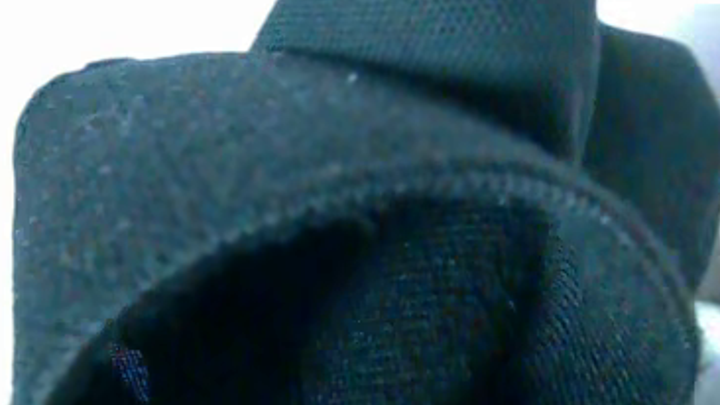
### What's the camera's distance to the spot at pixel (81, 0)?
Close to 24.1cm.

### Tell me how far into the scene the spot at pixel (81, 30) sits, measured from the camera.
Looks like 24.7cm.

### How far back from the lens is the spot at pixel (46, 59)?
Depth: 25.5cm.

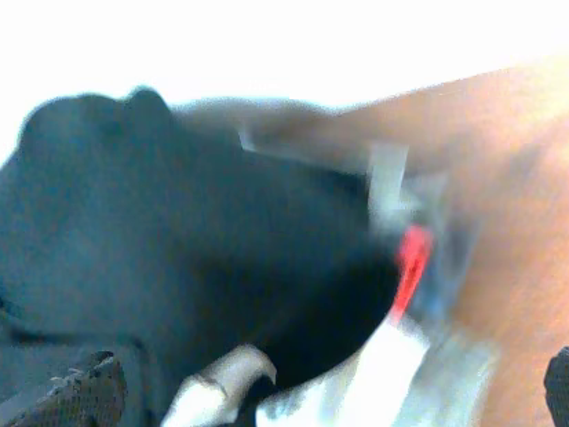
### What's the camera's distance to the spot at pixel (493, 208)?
Close to 28.5cm.

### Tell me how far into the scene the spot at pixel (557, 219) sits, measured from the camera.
Looks like 26.5cm.

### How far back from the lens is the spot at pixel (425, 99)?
Depth: 34.3cm.

